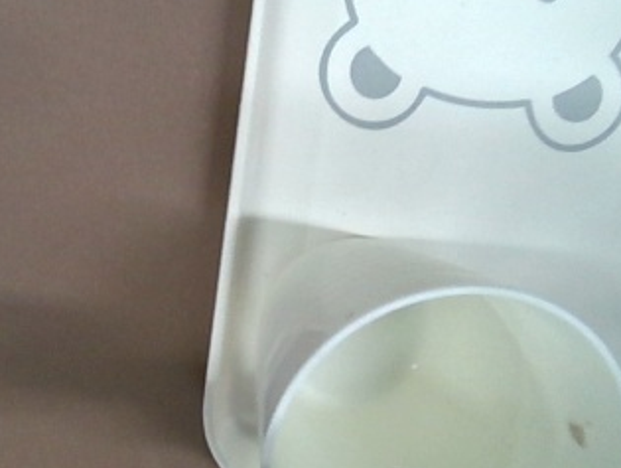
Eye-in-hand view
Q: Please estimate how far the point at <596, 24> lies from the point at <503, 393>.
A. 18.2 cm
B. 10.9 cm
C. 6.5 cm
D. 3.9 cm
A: B. 10.9 cm
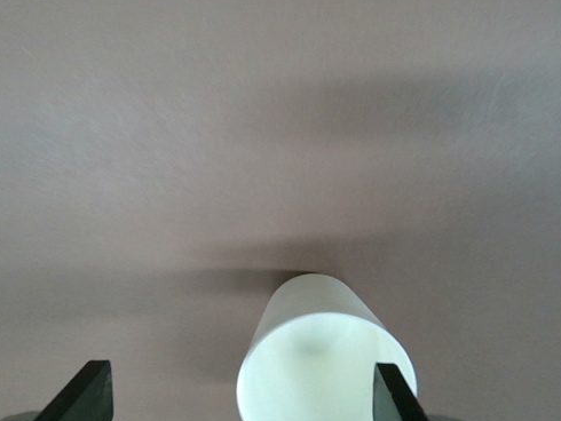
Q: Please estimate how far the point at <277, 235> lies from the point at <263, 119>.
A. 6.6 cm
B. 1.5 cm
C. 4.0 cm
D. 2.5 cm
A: A. 6.6 cm
